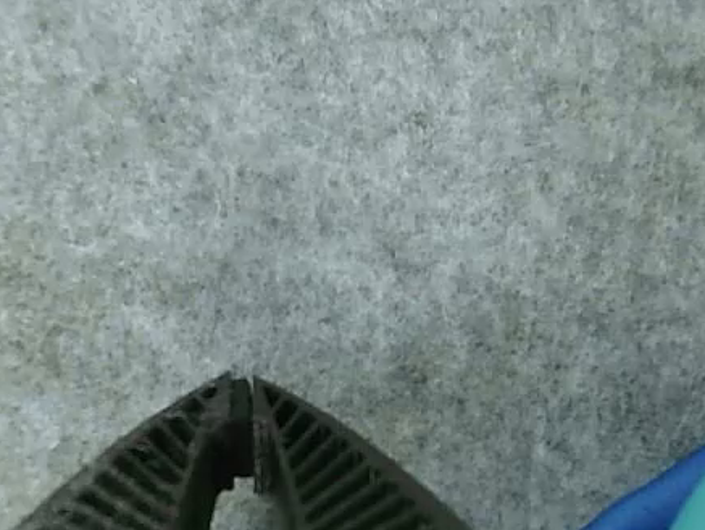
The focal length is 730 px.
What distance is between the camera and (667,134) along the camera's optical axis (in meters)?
0.156

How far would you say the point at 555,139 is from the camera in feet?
0.497

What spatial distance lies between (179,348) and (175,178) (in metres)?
0.032

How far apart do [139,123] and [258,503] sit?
7.5 centimetres

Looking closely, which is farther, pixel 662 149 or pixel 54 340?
pixel 662 149

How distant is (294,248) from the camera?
14.1 centimetres

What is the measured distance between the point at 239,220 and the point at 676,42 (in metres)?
0.097

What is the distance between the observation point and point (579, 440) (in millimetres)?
147

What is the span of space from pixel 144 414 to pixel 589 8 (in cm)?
12.0

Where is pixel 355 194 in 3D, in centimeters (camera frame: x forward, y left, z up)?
(14.4, -0.1, 1.4)

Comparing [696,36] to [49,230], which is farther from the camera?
[696,36]

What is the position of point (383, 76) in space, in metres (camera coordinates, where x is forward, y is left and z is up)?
(0.147, -0.006, 0.037)

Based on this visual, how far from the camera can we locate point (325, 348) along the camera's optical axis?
0.462 feet

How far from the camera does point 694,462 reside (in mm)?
140

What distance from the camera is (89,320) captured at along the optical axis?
13.4 centimetres

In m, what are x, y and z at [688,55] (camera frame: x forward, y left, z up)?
(0.158, -0.068, 0.043)

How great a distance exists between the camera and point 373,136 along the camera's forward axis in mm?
145

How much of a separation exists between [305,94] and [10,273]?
65 millimetres

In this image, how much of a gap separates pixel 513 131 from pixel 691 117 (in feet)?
0.123

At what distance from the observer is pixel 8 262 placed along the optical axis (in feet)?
0.433

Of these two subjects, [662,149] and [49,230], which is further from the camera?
[662,149]
